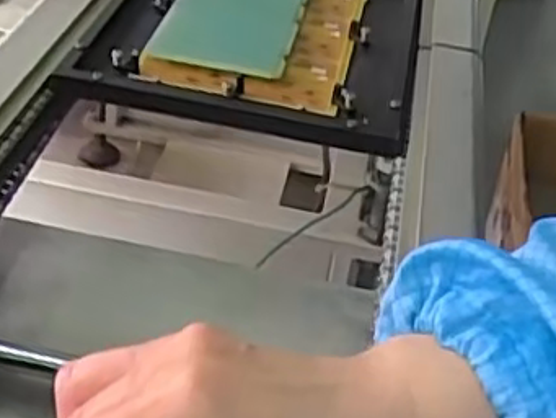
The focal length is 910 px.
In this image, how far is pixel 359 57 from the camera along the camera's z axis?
2.223ft

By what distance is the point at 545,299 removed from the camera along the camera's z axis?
312mm

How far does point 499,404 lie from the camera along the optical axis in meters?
0.317

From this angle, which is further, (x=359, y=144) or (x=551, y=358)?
(x=359, y=144)

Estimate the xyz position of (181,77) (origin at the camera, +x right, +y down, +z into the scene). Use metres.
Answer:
(-0.066, -0.090, 0.619)

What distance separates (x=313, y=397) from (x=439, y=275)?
0.256 feet

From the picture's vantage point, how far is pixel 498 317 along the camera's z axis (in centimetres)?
33.3

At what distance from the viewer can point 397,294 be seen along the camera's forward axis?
354 mm

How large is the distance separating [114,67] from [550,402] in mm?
394

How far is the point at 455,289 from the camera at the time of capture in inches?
13.54

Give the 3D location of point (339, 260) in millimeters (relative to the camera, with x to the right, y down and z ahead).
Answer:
(63, 52, 930)

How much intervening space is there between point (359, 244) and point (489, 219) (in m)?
0.140

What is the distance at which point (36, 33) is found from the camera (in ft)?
2.065

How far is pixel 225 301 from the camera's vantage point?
619mm

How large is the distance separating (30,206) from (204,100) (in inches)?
17.19

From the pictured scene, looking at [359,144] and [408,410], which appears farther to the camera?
[359,144]

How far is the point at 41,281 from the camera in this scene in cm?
60.2

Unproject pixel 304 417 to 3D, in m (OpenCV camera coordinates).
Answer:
(0.008, 0.067, 0.299)

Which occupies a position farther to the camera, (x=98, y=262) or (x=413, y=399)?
(x=98, y=262)

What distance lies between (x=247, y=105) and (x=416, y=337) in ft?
0.944

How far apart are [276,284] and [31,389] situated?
18.4 cm
